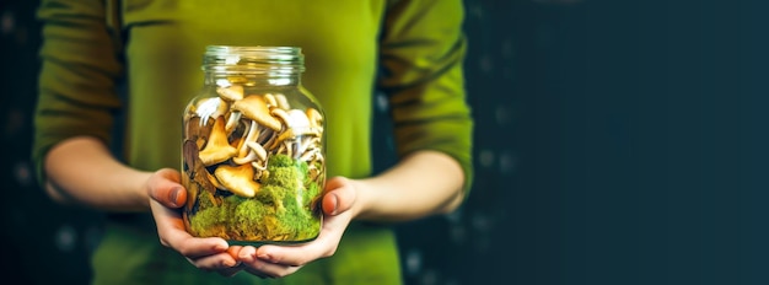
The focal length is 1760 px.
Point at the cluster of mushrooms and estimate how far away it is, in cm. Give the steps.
Location: (247, 140)
Edge pixels: (183, 152), (322, 127)
Apparent span = √((322 − 183)² + (152 − 127)²) = 141 px
Actual span ≈ 12.4 cm
Distance = focal length × actual span ÷ apparent span = 1760 × 12.4 ÷ 141 = 154.8 cm
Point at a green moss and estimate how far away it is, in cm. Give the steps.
Location: (265, 208)
Edge pixels: (193, 230), (320, 191)
Apparent span = √((320 − 193)² + (230 − 191)²) = 133 px
Actual span ≈ 11.7 cm
Distance = focal length × actual span ÷ apparent span = 1760 × 11.7 ÷ 133 = 154.8 cm
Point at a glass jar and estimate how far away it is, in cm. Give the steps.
Location: (253, 149)
Edge pixels: (251, 48), (256, 242)
Apparent span = √((256 − 251)² + (242 − 48)²) = 194 px
Actual span ≈ 17.2 cm
Distance = focal length × actual span ÷ apparent span = 1760 × 17.2 ÷ 194 = 156.0 cm
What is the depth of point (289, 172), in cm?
155.2
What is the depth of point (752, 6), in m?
1.911
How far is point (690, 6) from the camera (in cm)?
191.1
